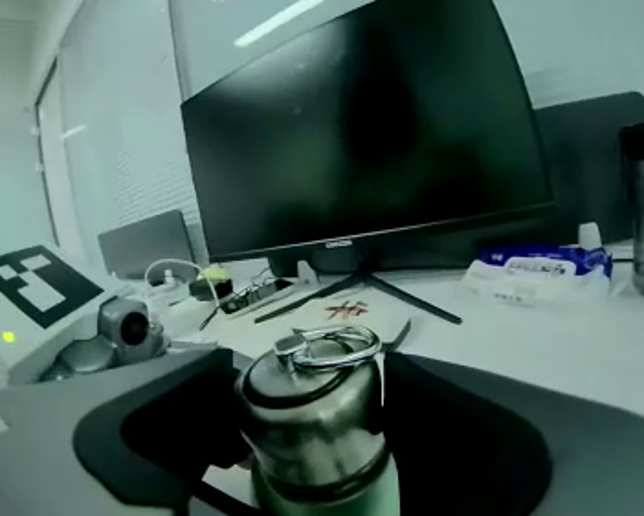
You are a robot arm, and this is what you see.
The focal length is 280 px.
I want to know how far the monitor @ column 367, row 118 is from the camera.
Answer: Close to 36.1 cm.
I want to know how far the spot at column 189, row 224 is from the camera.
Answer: Close to 81.6 cm.
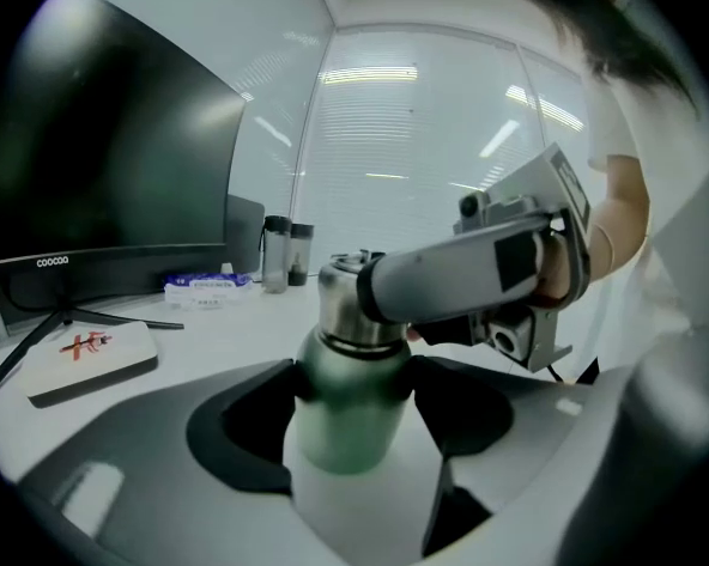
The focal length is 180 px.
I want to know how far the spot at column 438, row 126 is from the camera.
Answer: Close to 58.6 cm.
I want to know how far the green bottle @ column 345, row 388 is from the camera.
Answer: Close to 8.9 cm.
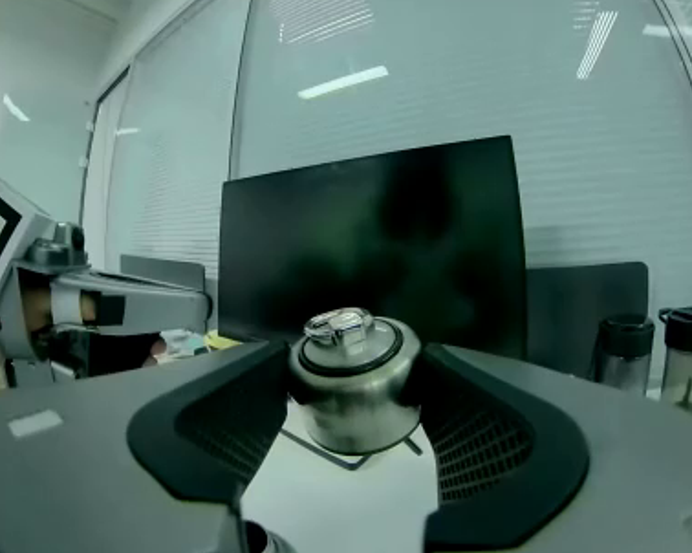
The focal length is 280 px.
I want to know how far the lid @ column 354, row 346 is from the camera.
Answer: Close to 9.8 cm.
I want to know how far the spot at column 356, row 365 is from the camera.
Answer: Close to 9.2 cm.
